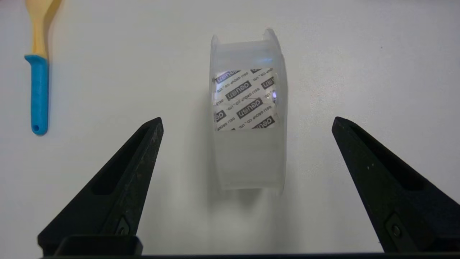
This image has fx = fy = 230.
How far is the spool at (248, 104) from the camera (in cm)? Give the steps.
True size ≈ 8.9 cm
Endpoints: (247, 41), (250, 188)
Size in the image = √((250 − 247)² + (188 − 41)²) = 147 px
Distance from the camera = focal length × true size ÷ size in the image = 230 × 8.9 ÷ 147 = 13.9 cm
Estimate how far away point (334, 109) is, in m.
0.21
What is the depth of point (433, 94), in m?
0.20
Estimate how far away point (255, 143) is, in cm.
12.4
